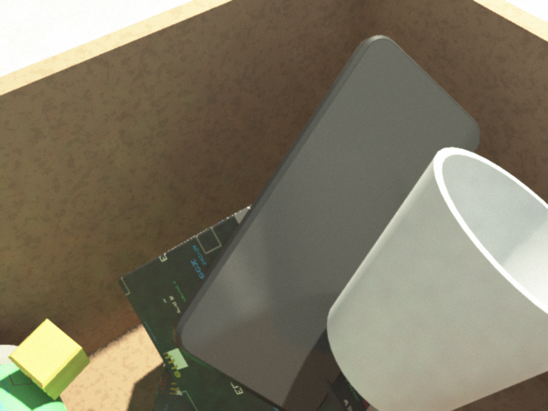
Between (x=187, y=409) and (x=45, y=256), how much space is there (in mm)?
112

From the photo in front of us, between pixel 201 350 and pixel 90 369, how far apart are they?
20.3 cm

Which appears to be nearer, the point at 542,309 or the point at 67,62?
the point at 542,309

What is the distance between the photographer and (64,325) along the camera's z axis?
0.369 metres

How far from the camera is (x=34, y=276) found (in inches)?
12.79

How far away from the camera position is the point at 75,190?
0.998ft

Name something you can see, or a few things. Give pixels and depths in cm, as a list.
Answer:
- cube (50, 359): 28.4 cm

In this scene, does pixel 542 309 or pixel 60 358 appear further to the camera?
pixel 60 358

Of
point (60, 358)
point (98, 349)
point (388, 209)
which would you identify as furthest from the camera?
point (98, 349)

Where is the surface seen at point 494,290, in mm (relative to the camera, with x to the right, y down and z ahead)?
(61, 24, 165)

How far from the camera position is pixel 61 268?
33.4 cm

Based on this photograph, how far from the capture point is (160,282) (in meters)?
0.287

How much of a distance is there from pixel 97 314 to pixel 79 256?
62 millimetres

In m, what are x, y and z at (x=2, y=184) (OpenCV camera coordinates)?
(-0.126, -0.010, 0.274)

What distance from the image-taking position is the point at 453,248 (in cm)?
17.1

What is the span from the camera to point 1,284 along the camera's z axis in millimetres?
313

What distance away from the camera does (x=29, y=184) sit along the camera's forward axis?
0.931ft

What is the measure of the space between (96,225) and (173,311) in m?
0.076
